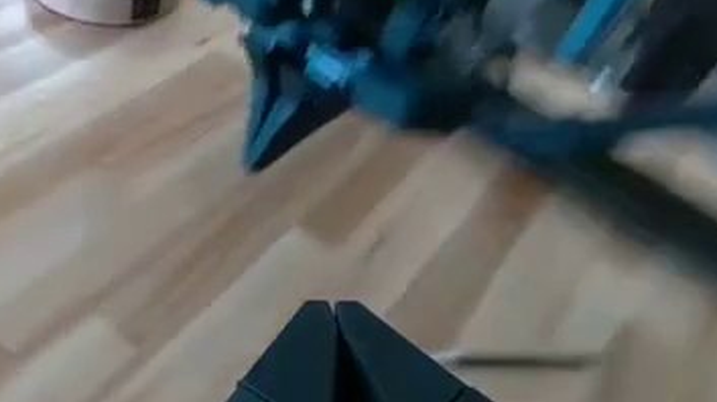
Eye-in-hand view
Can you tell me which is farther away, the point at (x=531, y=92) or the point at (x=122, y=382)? The point at (x=531, y=92).
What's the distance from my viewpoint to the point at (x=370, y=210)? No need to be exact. 49 centimeters.
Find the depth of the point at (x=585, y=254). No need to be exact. 54 centimeters.
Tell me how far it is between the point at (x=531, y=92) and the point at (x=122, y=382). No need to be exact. 46 centimeters.
